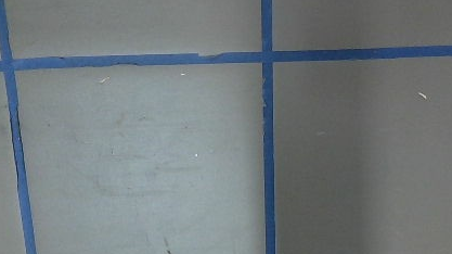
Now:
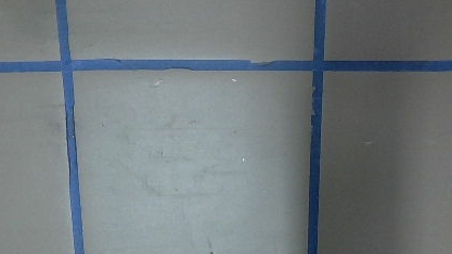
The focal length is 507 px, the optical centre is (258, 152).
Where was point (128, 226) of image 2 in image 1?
[81, 228]
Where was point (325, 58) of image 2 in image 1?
[274, 48]
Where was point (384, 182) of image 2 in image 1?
[339, 172]
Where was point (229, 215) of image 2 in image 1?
[184, 212]
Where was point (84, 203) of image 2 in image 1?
[34, 206]
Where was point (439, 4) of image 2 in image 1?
out of view
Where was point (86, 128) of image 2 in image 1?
[32, 129]
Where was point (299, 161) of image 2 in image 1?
[253, 154]
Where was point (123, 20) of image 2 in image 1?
[64, 16]
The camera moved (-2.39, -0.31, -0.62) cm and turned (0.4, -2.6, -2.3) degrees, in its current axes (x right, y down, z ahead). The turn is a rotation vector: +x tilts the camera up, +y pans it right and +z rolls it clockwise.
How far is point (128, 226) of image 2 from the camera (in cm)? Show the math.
Match in image 1: (81, 228)
Lens distortion: small
With the camera's turn undone = (81, 228) rotated by (-0.4, 2.6, 2.3) degrees = (103, 224)
Shift in x = 103 - 128 = -25 px
Pixels from centre = 103 - 258 = -155 px
Depth = (focal length * move right - pixels from centre * move ahead) / shift = (507 * (-2.39) - (-155) * (-0.62)) / (-25) = (-1211.73 - 96.1) / (-25) = -1307.83 / (-25) = 52.3 cm
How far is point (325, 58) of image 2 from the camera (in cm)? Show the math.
Match in image 1: (274, 48)
Lens distortion: small
With the camera's turn undone = (274, 48) rotated by (-0.4, 2.6, 2.3) degrees = (301, 53)
Shift in x = 301 - 325 = -24 px
Pixels from centre = 301 - 258 = 43 px
Depth = (focal length * move right - pixels from centre * move ahead) / shift = (507 * (-2.39) - 43 * (-0.62)) / (-24) = (-1211.73 - (-26.66)) / (-24) = -1185.07 / (-24) = 49.4 cm
